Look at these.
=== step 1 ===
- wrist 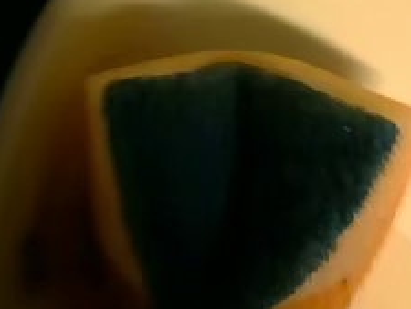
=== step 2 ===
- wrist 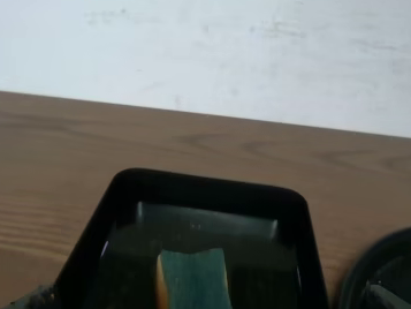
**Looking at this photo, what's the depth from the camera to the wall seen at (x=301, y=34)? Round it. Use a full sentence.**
The wall seen at (x=301, y=34) has a depth from the camera of 0.53 m.

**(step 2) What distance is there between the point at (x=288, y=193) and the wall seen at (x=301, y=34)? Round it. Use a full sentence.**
From the point at (x=288, y=193) to the wall seen at (x=301, y=34) it is 0.28 m.

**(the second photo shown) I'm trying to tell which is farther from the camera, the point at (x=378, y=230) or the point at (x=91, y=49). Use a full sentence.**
Of the two, the point at (x=378, y=230) and the point at (x=91, y=49), the farther is the point at (x=91, y=49).

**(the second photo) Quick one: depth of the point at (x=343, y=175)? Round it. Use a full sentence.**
From the lens, the point at (x=343, y=175) is about 0.48 m away.

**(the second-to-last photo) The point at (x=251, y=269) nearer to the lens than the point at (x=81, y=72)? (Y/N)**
Y

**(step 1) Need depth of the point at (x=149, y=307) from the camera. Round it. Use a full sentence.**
From the lens, the point at (x=149, y=307) is about 0.08 m away.

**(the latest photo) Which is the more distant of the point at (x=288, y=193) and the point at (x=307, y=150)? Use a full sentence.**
Ranking the point at (x=288, y=193) and the point at (x=307, y=150) by depth, the farther comes out as the point at (x=307, y=150).

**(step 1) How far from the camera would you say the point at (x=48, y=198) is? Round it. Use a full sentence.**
Along the camera's viewing axis, the point at (x=48, y=198) is 0.10 m out.

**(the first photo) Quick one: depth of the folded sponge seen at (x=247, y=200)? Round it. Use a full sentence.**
The folded sponge seen at (x=247, y=200) lies at roughly 0.09 m from the camera.

